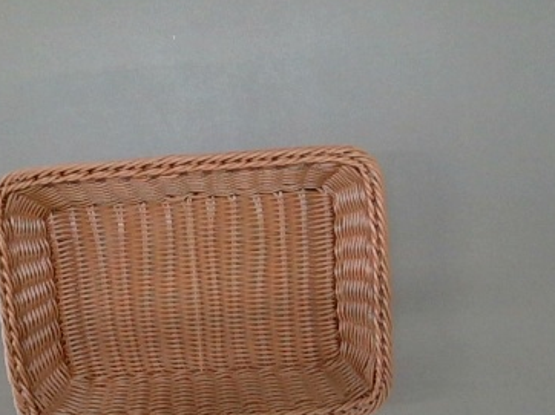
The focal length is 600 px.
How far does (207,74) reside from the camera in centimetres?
56.2

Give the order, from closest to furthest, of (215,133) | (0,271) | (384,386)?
1. (0,271)
2. (384,386)
3. (215,133)

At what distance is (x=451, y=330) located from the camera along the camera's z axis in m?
0.592

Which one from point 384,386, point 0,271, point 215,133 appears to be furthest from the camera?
point 215,133

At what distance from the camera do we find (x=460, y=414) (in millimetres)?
596

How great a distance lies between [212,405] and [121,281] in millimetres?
147

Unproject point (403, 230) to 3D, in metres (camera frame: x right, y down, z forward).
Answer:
(0.119, 0.023, 0.585)

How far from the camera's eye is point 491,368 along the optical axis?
0.597m

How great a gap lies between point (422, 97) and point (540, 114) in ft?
0.364

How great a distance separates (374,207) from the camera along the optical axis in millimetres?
527

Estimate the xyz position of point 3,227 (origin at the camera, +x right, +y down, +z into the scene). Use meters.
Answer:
(-0.240, 0.017, 0.499)

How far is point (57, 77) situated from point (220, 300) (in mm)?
262

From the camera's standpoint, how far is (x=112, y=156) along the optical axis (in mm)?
558

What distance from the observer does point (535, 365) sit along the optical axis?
60.1 centimetres

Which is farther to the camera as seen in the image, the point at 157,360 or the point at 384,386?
the point at 157,360

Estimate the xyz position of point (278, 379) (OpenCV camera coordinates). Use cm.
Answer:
(0.0, 16.6, 56.7)

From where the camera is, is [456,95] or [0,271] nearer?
[0,271]

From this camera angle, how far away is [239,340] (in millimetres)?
577

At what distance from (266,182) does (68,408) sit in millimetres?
283

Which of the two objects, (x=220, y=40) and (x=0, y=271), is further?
(x=220, y=40)

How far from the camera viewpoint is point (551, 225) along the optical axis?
1.959 feet

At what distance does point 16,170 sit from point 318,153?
260 millimetres

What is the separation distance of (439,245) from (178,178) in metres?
0.258
